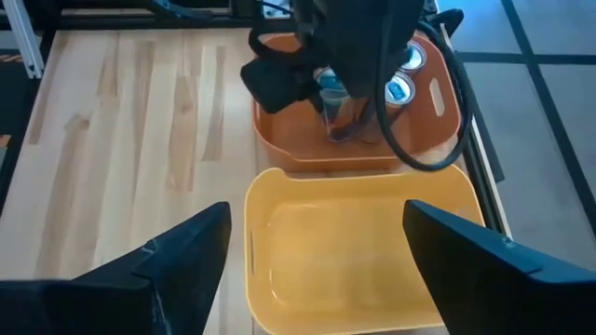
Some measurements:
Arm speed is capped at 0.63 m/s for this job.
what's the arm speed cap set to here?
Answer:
0.63 m/s
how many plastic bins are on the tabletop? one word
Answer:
Two
Distance between end-effector fingertips and the orange bin at column 349, row 256? A rough figure will do.
Answer:
~14 inches.
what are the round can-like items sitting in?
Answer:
the reddish-orange bin
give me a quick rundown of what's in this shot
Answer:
A black robot arm reaches over a reddish-orange bin holding can-like items, with an empty yellow bin in front of it on a wooden tabletop.
